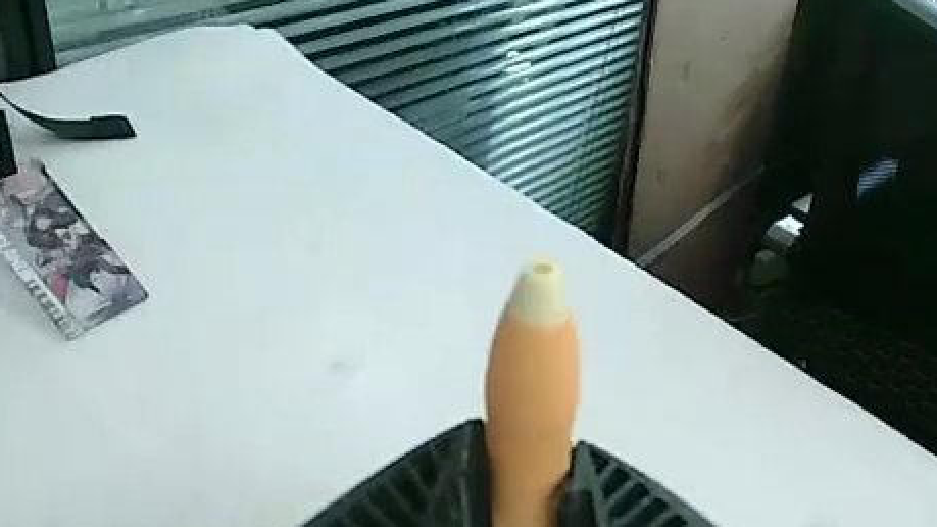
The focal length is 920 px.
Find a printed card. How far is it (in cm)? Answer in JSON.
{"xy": [52, 242], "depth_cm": 49.5}
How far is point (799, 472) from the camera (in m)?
0.475
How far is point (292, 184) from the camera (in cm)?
61.5
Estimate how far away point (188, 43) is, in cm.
74.1
